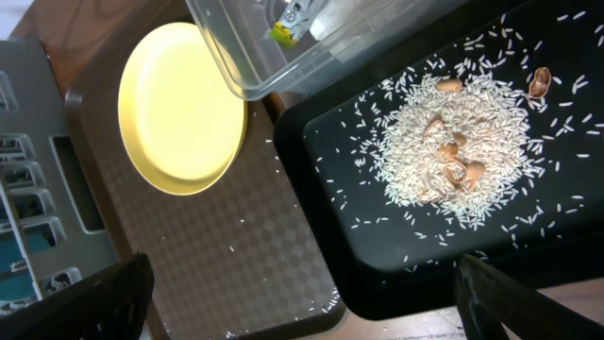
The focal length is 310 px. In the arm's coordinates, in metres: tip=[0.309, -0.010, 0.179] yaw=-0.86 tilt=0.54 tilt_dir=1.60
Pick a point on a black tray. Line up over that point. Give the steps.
Black tray: pixel (387, 293)
Where the gripper would land: (391, 190)
Gap right in the picture ≈ 0.000 m
Gap up in the picture ≈ -0.091 m
Picture right, in the arm's axes = (cos(yaw), sin(yaw)) = (cos(-0.86), sin(-0.86)) = (0.652, -0.758)
Picture up, in the arm's axes = (-sin(yaw), cos(yaw)) = (0.758, 0.652)
Move = gap right * picture right + gap up * picture up = 0.000 * (0.652, -0.758) + (-0.091) * (0.758, 0.652) = (-0.069, -0.059) m
Goal = tip + move = (0.309, -0.010) + (-0.069, -0.059) = (0.240, -0.069) m
Distance to move = sqrt((-0.069)^2 + (-0.059)^2) = 0.091 m
Lined up to begin with (within 0.02 m)? 0.091 >= 0.02, so no
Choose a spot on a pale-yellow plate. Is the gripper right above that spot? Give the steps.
Pale-yellow plate: pixel (181, 112)
Where the gripper would land: (391, 190)
Gap right in the picture ≈ -0.234 m
Gap up in the picture ≈ 0.073 m
Picture right, in the arm's axes = (cos(yaw), sin(yaw)) = (cos(-0.86), sin(-0.86)) = (0.652, -0.758)
Picture up, in the arm's axes = (-sin(yaw), cos(yaw)) = (0.758, 0.652)
Move = gap right * picture right + gap up * picture up = -0.234 * (0.652, -0.758) + 0.073 * (0.758, 0.652) = (-0.097, 0.225) m
Goal = tip + move = (0.309, -0.010) + (-0.097, 0.225) = (0.212, 0.215) m
Distance to move = sqrt((-0.097)^2 + 0.225^2) = 0.245 m
Lined up (within 0.02 m)? 0.245 >= 0.02, so no
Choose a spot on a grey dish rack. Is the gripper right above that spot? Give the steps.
Grey dish rack: pixel (51, 222)
Where the gripper would land: (391, 190)
Gap right in the picture ≈ -0.402 m
Gap up in the picture ≈ -0.063 m
Picture right, in the arm's axes = (cos(yaw), sin(yaw)) = (cos(-0.86), sin(-0.86)) = (0.652, -0.758)
Picture up, in the arm's axes = (-sin(yaw), cos(yaw)) = (0.758, 0.652)
Move = gap right * picture right + gap up * picture up = -0.402 * (0.652, -0.758) + (-0.063) * (0.758, 0.652) = (-0.310, 0.264) m
Goal = tip + move = (0.309, -0.010) + (-0.310, 0.264) = (-0.001, 0.254) m
Distance to move = sqrt((-0.310)^2 + 0.264^2) = 0.407 m
Lined up (within 0.02 m)? 0.407 >= 0.02, so no
